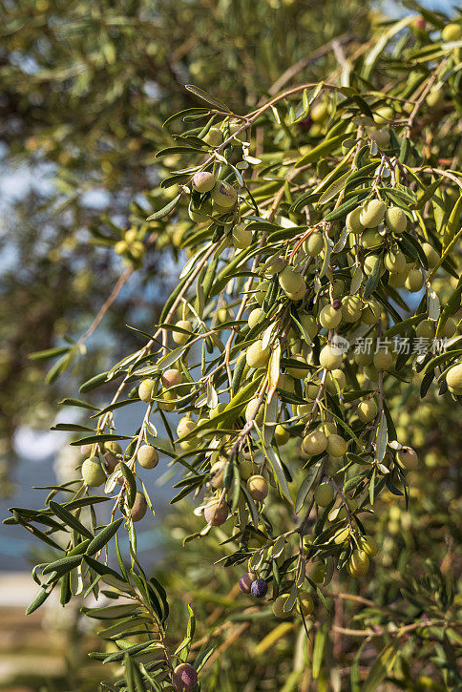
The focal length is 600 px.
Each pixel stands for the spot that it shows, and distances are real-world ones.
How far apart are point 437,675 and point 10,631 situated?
10.6ft

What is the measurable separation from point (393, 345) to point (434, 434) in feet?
2.50

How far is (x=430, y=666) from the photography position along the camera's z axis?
1.00 meters

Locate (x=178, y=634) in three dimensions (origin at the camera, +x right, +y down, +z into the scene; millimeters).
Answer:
(-85, 462, 963)

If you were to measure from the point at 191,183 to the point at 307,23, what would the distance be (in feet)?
4.33

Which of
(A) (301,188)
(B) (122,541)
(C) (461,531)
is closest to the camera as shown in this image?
(A) (301,188)

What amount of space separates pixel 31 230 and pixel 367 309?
170cm

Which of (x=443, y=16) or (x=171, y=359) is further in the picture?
(x=443, y=16)

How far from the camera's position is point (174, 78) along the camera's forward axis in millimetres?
1043

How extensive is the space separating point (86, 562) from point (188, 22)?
4.39 feet

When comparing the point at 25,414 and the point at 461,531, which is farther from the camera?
the point at 25,414

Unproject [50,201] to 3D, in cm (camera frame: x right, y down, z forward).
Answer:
(-37, -30, 124)

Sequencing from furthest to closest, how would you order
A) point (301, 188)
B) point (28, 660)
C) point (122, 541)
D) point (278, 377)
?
point (122, 541) > point (28, 660) > point (301, 188) > point (278, 377)

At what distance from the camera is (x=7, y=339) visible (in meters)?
1.96

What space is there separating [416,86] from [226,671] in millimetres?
827

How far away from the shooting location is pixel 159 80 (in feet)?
3.59

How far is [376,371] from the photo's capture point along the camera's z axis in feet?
1.22

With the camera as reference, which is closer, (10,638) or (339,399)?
(339,399)

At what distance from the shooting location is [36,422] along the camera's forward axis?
6.06ft

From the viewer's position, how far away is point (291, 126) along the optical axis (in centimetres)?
55

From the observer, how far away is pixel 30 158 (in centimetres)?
140

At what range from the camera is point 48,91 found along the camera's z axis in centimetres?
135

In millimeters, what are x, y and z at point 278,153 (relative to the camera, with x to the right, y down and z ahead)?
(44, -182, 567)
